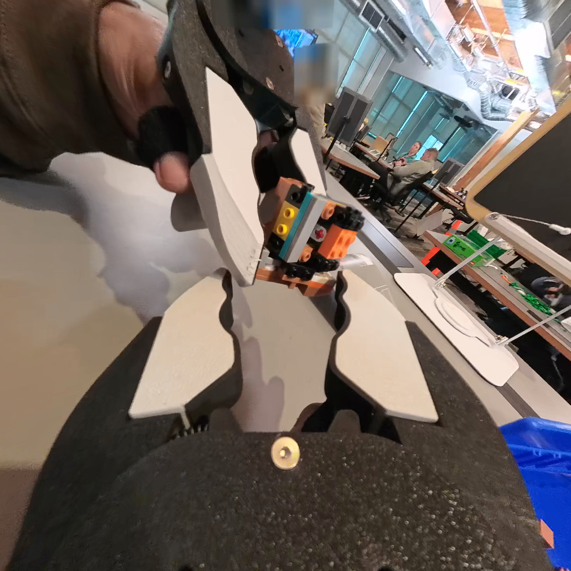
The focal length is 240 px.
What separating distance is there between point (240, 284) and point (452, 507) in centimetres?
9.4

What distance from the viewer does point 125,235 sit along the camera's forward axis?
230 millimetres

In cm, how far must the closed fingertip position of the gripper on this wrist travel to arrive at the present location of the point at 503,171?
50.9

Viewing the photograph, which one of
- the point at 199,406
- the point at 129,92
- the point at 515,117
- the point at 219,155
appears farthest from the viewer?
the point at 515,117

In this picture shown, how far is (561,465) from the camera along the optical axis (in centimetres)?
18.2

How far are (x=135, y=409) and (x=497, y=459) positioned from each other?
8.6cm

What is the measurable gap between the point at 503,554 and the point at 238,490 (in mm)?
45

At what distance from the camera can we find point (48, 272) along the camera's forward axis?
0.17 m

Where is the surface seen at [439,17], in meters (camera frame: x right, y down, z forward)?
(2.650, -4.621, 4.134)

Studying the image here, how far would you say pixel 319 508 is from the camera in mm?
43

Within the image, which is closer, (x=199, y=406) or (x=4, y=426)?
(x=199, y=406)

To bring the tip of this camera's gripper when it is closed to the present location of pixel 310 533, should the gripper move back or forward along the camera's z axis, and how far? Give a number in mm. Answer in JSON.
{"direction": "back", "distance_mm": 104}

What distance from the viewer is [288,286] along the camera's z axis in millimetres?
126

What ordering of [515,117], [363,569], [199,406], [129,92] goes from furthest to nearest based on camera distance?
[515,117] > [129,92] > [199,406] > [363,569]

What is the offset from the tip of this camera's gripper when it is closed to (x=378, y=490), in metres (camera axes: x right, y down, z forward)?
(0.018, 0.047, -0.099)

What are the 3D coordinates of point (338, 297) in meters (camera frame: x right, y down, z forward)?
(0.027, 0.006, 0.122)

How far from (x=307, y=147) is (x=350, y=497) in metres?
0.17

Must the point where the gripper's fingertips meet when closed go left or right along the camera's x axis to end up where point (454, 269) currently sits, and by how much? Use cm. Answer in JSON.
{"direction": "right", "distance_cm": 33.5}

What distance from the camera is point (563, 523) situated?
8.60 inches

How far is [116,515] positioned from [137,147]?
5.35 inches

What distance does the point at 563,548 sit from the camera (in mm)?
201

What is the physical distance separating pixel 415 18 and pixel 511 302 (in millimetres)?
5942

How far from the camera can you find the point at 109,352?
155 mm

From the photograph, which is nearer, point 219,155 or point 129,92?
point 219,155

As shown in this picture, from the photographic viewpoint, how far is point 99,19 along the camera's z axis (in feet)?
0.40

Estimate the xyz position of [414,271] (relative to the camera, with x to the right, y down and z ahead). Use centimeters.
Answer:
(28.2, -3.0, 52.3)

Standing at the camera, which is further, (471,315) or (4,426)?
(471,315)
